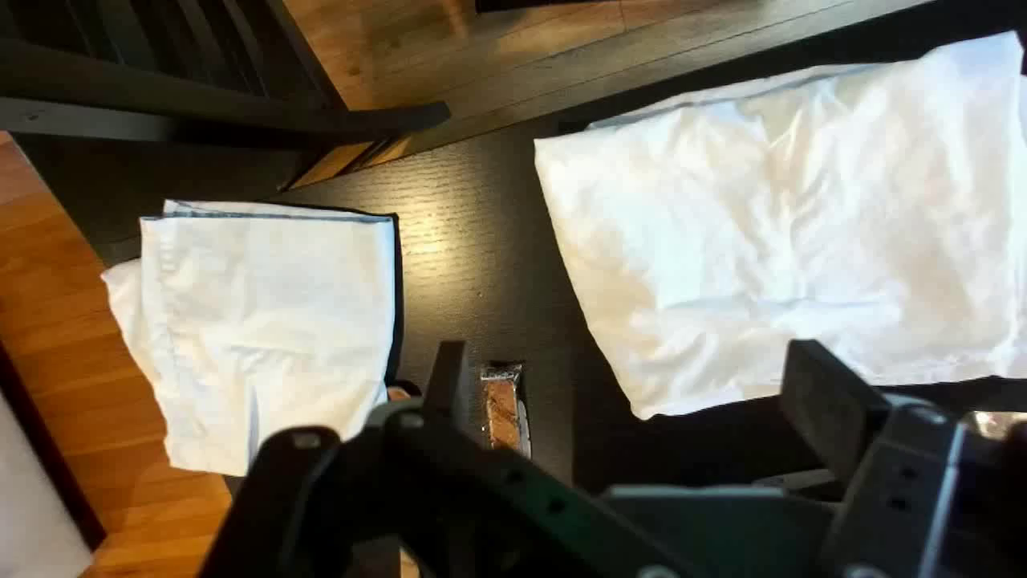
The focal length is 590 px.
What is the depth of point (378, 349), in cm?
54.1
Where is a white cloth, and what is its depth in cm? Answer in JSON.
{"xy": [254, 294], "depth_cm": 53.5}
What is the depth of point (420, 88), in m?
1.237
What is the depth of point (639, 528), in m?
0.086
